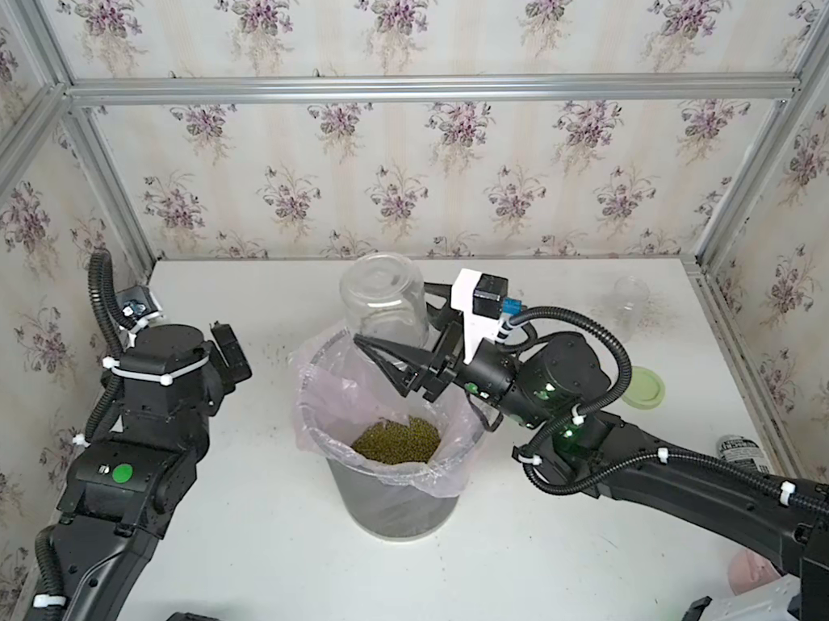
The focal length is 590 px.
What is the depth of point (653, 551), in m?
0.858
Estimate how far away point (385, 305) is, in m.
0.552
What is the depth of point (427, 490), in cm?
64.5
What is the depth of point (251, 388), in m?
0.662
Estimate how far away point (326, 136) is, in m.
1.064
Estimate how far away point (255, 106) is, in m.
1.023
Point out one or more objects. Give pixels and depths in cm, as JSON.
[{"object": "green mung beans pile", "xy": [411, 439], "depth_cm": 92.5}]
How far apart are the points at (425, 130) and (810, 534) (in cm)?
84.2
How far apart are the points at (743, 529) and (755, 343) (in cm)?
79.2
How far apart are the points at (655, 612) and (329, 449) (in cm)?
51.6
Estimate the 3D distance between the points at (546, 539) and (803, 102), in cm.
82.7
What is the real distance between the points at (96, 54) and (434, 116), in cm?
55.3
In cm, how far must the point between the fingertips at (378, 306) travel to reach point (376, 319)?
4.3
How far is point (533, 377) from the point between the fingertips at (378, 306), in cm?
17.4
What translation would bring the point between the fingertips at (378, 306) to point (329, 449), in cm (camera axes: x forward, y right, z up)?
5.9, -5.9, -16.2
